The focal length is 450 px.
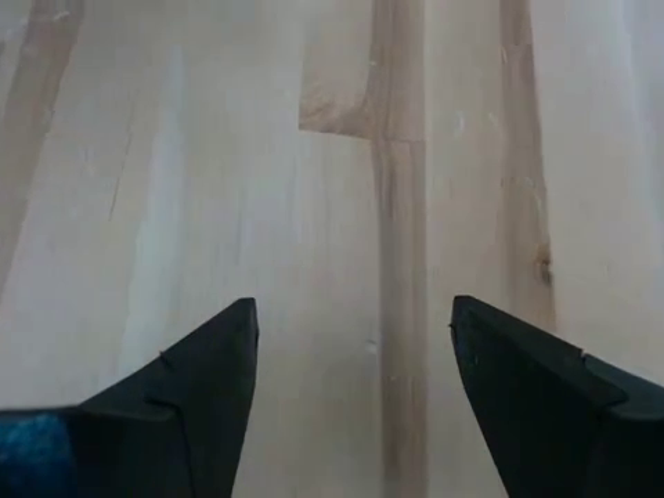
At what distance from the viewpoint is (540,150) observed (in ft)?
0.531

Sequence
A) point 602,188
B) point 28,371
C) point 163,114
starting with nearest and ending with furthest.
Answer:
point 28,371, point 163,114, point 602,188

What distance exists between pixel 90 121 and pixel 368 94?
0.294 ft

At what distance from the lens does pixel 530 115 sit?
6.50 inches

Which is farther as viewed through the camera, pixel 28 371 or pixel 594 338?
pixel 594 338

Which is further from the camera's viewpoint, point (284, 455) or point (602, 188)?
point (602, 188)

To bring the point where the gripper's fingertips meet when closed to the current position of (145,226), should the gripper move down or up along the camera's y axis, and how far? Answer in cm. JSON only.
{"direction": "up", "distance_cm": 2.5}

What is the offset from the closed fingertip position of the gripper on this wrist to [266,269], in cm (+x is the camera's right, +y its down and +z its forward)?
(-2.7, -1.2, 2.4)

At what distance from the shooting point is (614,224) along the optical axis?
159 millimetres

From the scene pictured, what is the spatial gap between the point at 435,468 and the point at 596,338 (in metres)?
0.068

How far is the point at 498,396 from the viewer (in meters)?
0.085

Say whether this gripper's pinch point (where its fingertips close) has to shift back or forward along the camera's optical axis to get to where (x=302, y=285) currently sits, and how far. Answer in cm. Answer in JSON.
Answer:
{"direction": "forward", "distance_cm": 2.5}

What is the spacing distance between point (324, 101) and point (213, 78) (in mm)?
37

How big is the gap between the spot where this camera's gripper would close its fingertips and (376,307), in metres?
0.028

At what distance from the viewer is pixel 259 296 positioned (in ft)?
0.430

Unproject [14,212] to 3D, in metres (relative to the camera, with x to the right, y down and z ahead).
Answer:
(-0.090, -0.010, 0.124)

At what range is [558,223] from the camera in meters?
0.156

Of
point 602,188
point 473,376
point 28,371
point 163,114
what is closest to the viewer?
point 473,376

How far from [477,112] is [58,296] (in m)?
0.147

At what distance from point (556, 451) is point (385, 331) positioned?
69 mm

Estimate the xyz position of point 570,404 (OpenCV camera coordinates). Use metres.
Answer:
(0.035, 0.023, 0.067)

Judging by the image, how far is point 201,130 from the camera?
14.1 centimetres

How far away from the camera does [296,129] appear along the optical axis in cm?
14.7

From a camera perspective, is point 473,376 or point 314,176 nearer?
point 473,376

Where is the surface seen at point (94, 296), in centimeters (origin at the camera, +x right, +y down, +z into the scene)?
(-6.6, 1.3, 12.3)

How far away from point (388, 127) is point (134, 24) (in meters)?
0.091

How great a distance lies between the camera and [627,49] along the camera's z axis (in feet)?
0.596
